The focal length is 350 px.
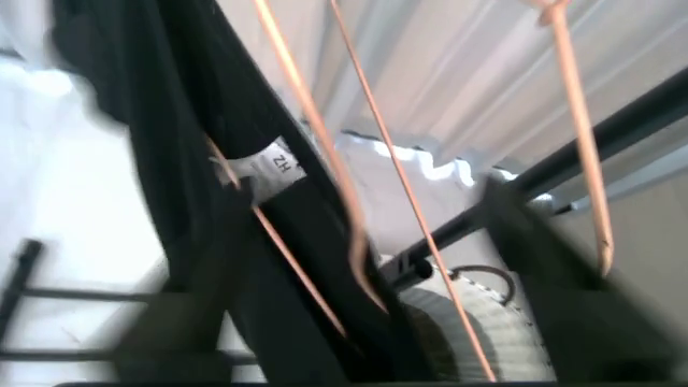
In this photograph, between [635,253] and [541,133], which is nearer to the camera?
[635,253]

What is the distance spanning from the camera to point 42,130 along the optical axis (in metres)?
1.05

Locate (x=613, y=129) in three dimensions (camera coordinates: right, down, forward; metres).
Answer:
(0.152, -0.036, 0.192)

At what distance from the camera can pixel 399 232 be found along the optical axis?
4.242ft

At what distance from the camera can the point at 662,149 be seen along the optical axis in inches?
46.83

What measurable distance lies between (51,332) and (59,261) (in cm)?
17.9

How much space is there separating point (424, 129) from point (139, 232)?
103.6 cm

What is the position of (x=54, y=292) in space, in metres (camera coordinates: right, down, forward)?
(-0.730, 0.252, 0.877)

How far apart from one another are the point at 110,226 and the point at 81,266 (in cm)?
12.5

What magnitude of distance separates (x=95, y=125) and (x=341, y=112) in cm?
79.6

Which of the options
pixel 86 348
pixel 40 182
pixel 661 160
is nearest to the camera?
pixel 86 348

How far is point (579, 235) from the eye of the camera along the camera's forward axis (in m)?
1.25

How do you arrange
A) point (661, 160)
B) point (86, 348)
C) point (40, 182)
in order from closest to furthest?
point (86, 348)
point (40, 182)
point (661, 160)

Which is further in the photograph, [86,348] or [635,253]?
[635,253]

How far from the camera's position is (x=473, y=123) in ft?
4.11

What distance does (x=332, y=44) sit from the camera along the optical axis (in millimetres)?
994

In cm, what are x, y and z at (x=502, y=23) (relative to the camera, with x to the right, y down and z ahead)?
(43.7, -46.3, 93.6)

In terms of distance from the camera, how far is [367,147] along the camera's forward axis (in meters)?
1.41

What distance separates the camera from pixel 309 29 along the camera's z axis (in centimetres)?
102.0

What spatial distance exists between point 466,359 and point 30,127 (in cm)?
142.8

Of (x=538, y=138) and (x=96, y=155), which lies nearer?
(x=96, y=155)

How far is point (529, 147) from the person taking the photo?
4.644 ft

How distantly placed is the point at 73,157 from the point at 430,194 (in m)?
1.23
